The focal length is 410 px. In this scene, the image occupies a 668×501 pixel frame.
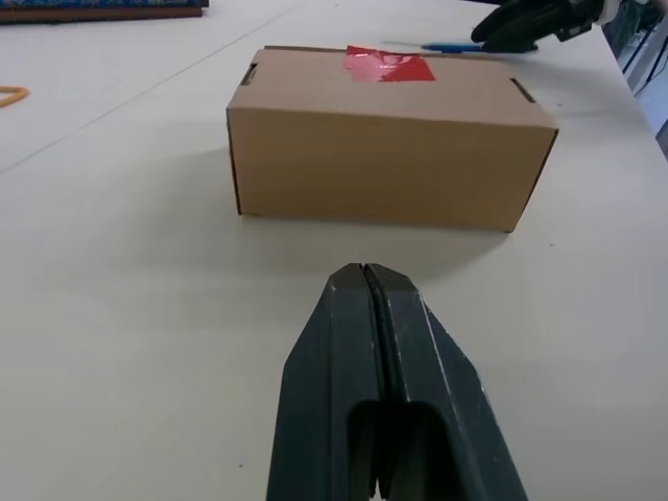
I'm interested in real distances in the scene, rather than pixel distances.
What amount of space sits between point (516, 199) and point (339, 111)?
0.331ft

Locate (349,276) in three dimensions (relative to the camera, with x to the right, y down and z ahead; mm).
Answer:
(3, 5, 83)

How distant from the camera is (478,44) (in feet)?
1.460

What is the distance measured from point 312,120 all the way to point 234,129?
37 mm

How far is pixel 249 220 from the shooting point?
220 millimetres

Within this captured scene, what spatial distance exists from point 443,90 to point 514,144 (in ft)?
0.162

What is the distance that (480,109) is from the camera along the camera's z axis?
0.649 feet

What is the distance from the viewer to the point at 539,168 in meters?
0.199

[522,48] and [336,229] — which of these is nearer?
[336,229]

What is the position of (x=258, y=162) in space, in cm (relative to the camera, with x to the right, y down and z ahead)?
(-3.7, -4.4, 20.2)

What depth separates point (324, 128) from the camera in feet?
0.627

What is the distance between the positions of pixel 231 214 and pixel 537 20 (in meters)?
0.375

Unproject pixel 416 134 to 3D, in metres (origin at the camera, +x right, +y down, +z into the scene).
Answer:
(0.039, -0.055, 0.191)

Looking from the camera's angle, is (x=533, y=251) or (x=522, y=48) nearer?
(x=533, y=251)

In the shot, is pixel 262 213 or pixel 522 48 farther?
pixel 522 48

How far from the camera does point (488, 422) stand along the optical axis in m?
0.058

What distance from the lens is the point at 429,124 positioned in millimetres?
188

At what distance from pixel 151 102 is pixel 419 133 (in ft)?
0.777

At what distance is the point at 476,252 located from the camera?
211 mm

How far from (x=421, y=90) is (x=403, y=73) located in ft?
0.086

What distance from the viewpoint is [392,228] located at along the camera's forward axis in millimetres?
221
